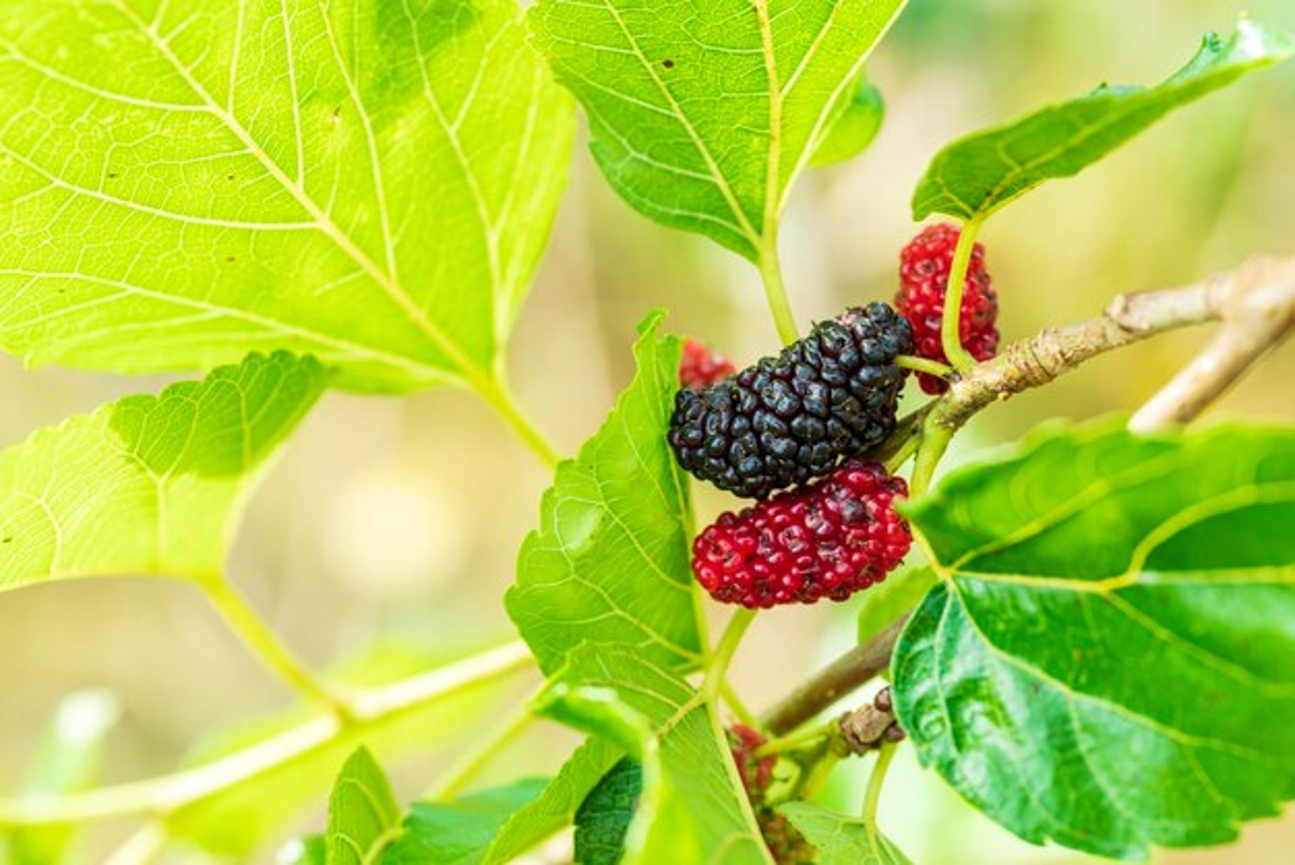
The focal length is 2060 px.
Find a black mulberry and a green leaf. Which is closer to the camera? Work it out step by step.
Black mulberry: at (797, 406), depth ≈ 19.7 cm
Green leaf: at (1078, 131), depth ≈ 17.6 cm
Compare the depths: 17.6 < 19.7
Closer: green leaf
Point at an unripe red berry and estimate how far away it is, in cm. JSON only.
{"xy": [807, 541], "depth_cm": 19.6}
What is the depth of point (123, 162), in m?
0.200
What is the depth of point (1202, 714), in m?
0.176
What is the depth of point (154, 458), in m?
0.225
